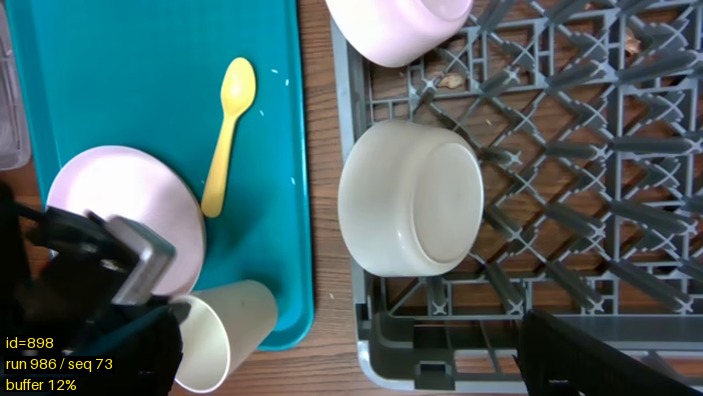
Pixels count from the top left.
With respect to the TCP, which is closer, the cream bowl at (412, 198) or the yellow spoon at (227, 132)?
The cream bowl is nearest.
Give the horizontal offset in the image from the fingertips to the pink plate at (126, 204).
9.5 inches left, approximately.
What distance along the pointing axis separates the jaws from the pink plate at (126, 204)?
10.7 inches along the approach axis.
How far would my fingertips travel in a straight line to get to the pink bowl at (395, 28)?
Close to 7.3 inches.
